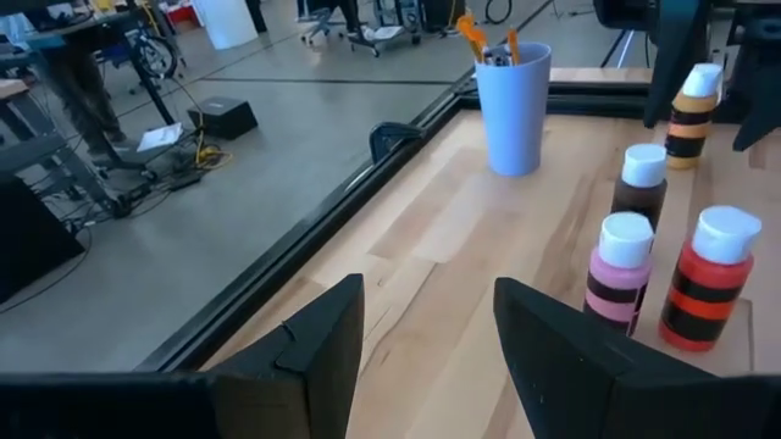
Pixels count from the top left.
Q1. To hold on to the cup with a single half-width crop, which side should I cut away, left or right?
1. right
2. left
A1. 2

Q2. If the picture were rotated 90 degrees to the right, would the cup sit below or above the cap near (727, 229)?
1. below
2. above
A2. 2

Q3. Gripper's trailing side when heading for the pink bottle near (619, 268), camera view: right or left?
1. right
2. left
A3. 2

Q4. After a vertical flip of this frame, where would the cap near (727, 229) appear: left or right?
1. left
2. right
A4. 2

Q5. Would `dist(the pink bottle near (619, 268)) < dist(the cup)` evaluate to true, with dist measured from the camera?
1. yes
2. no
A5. 1

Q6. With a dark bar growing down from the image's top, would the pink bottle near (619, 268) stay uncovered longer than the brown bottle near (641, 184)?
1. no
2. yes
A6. 2

